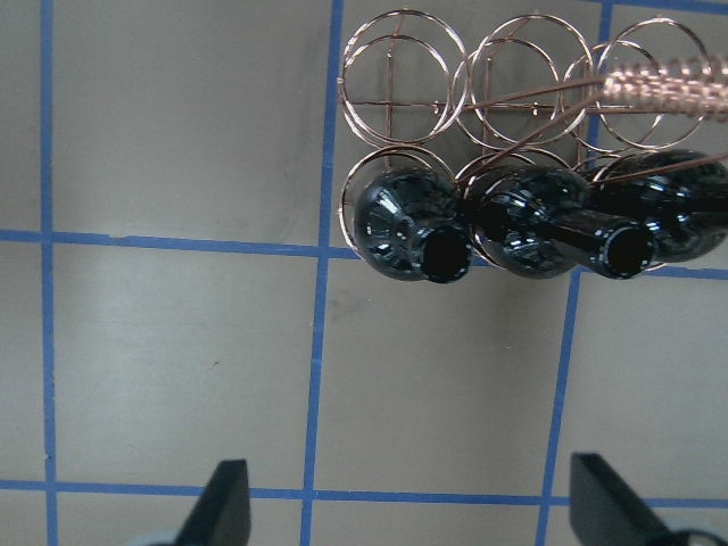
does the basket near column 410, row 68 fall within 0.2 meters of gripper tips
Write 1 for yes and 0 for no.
0

